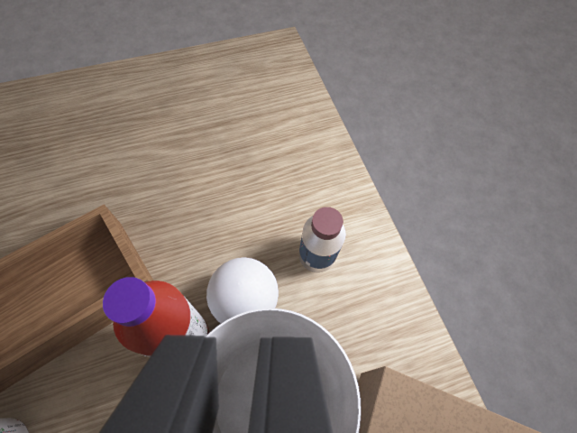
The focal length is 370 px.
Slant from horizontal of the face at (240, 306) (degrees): 34°
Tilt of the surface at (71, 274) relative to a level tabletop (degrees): 0°
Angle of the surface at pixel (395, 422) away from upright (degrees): 90°
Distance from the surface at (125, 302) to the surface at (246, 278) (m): 0.130 meters
